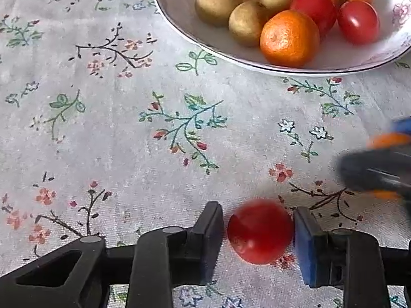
**Question:** Is the tomato at pixel (x=260, y=231) small enough across to fit a 1 cm opening? (yes/no)
**Answer:** no

